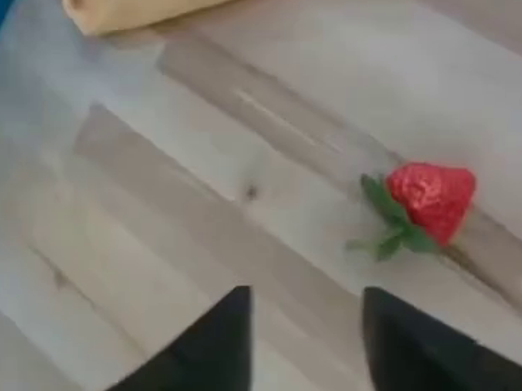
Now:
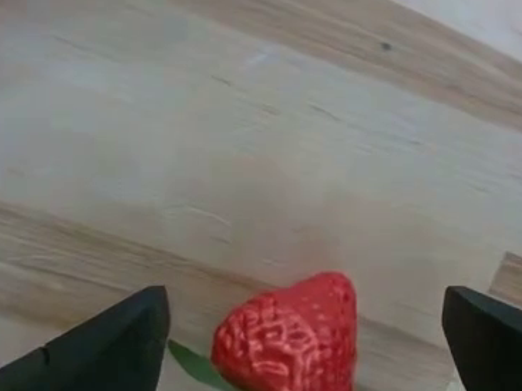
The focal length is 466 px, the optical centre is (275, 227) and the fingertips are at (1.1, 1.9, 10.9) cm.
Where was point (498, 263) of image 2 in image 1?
out of view
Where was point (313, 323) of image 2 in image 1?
[443, 179]
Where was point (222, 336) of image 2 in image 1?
[392, 175]
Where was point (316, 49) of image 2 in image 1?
[495, 36]
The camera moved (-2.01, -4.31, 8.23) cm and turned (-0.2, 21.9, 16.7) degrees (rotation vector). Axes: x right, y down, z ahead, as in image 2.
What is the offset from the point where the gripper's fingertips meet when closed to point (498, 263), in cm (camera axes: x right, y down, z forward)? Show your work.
Same point in image 1: out of view, so can't triangulate
Depth ≈ 11.8 cm
Right of the camera = (x - centre x) * depth / focal length = (498 - 275) * 11.8 / 466 = 5.6 cm
Down from the camera = (y - centre y) * depth / focal length = (263 - 227) * 11.8 / 466 = 0.9 cm
From the fingertips = (right, down, depth) - fingertips = (5.6, 0.9, 11.8) - (1.1, 1.9, 10.9) = (4.5, -1.0, 0.9) cm
Would closing now pinch that exact spot? maybe
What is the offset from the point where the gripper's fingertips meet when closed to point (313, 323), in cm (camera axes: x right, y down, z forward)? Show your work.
Same point in image 1: (443, 179)
Lens distortion: small
With the camera's turn undone = (443, 179) rotated by (0.2, -21.9, -16.7) degrees = (241, 161)
Shift in y = 161 - 323 = -162 px
Pixels from centre = 161 - 227 = -66 px
Depth = (focal length * move down - pixels from centre * move ahead) / shift = (466 * (-4.31) - (-66) * 8.23) / (-162) = (-2008.46 - (-543.18)) / (-162) = -1465.28 / (-162) = 9.0 cm
Right of the camera = (x - centre x) * depth / focal length = (313 - 275) * 9.0 / 466 = 0.7 cm
Down from the camera = (y - centre y) * depth / focal length = (323 - 227) * 9.0 / 466 = 1.9 cm
From the fingertips = (right, down, depth) - fingertips = (0.7, 1.9, 9.0) - (1.1, 1.9, 10.9) = (-0.4, 0.0, -1.9) cm
Would closing now pinch that exact spot? yes
